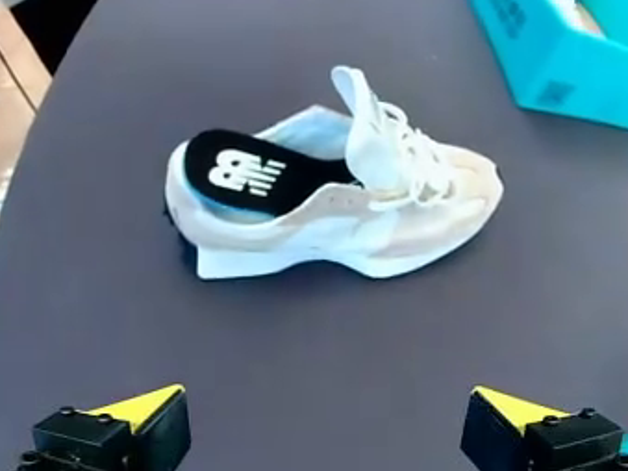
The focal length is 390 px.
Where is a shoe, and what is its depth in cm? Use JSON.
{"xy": [334, 190], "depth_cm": 24.9}
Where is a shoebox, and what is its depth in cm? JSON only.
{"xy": [573, 47], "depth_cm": 32.3}
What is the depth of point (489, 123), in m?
0.417
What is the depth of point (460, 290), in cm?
34.4
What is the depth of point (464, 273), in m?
0.350
